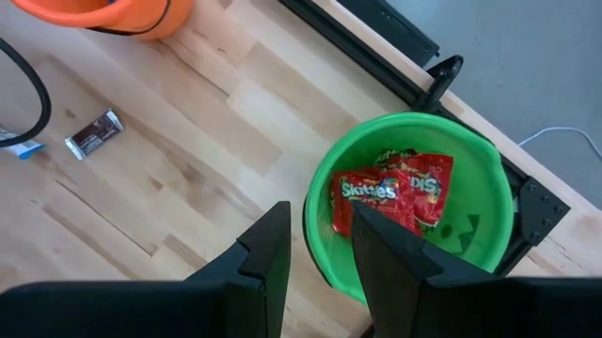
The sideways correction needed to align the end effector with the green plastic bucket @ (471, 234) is 0.15 meters right.
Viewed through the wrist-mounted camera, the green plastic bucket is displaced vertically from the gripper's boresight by 0.10 meters down.
